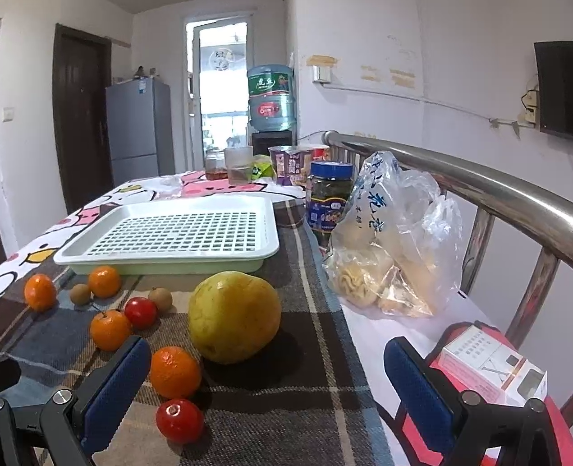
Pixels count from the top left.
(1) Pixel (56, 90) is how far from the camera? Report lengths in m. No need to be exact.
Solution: 1.32 metres
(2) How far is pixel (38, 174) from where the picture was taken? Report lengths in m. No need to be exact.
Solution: 1.29 metres
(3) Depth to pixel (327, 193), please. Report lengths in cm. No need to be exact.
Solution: 38 centimetres
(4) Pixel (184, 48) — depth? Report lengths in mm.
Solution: 2405 millimetres
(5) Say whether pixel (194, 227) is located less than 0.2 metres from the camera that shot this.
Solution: no
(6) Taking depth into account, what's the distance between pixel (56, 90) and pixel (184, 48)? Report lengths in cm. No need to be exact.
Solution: 155 centimetres
